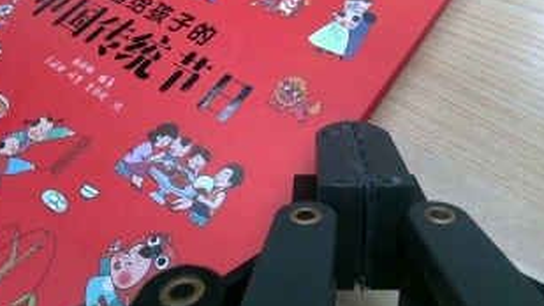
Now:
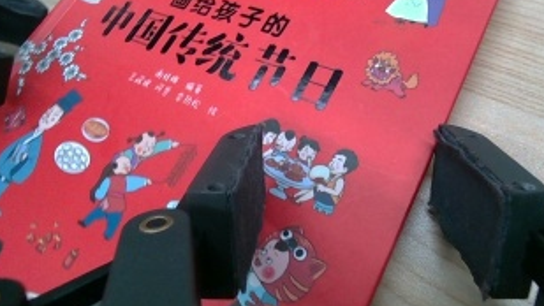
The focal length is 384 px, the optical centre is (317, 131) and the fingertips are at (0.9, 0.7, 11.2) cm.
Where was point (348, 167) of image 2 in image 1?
[232, 182]
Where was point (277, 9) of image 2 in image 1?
[208, 19]
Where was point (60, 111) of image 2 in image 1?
out of view
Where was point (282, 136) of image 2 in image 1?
[178, 141]
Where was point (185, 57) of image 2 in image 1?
[107, 49]
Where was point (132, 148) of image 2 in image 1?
[26, 130]
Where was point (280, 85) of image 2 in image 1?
[190, 91]
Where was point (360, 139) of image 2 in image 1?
[251, 156]
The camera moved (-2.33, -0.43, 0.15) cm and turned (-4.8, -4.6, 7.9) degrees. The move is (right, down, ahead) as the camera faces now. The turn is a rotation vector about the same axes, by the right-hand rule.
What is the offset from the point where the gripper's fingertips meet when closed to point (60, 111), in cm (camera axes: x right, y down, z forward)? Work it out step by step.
Same point in image 1: out of view, so can't triangulate
Depth by eye ~ 14.2 cm
Right of the camera = (x - centre x) * depth / focal length = (60 - 317) * 14.2 / 384 = -9.5 cm
Down from the camera = (y - centre y) * depth / focal length = (111 - 131) * 14.2 / 384 = -0.7 cm
Offset = (right, down, depth) - fingertips = (-9.5, -0.7, 14.2) - (0.9, 0.7, 11.2) = (-10.4, -1.4, 3.0) cm
Is that point where the fingertips would close? no
